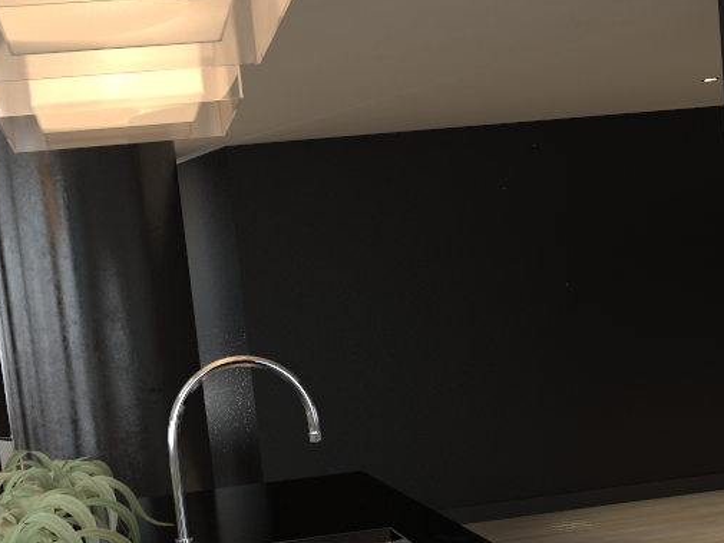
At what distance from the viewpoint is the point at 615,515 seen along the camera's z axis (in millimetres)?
8536

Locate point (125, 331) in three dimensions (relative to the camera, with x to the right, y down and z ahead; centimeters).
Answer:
(-88, 22, 470)

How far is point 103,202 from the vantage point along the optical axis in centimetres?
471

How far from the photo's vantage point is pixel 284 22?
5349mm

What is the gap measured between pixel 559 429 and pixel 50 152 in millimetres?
5231

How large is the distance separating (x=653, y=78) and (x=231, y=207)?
281 cm

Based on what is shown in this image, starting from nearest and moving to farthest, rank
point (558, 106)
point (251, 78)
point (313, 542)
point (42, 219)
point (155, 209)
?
1. point (313, 542)
2. point (42, 219)
3. point (155, 209)
4. point (251, 78)
5. point (558, 106)

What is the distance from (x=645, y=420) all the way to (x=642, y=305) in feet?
2.68

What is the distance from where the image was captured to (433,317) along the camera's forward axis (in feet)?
29.0

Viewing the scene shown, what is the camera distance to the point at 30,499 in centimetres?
225

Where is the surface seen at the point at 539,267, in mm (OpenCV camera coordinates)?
(1240, -22, 8977)

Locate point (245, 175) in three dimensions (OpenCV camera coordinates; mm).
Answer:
(-774, -625, 8638)

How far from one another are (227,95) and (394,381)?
19.6 feet

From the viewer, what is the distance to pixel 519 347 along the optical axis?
892 cm

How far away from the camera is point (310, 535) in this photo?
274cm

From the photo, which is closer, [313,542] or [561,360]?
[313,542]

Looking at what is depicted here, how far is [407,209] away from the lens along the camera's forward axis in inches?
348

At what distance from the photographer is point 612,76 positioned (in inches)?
298

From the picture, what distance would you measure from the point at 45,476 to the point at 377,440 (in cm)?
626

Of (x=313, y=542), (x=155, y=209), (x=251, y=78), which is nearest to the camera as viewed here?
(x=313, y=542)

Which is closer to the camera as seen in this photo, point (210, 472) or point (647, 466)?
point (210, 472)

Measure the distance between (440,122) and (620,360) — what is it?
6.93 feet

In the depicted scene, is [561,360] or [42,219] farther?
[561,360]
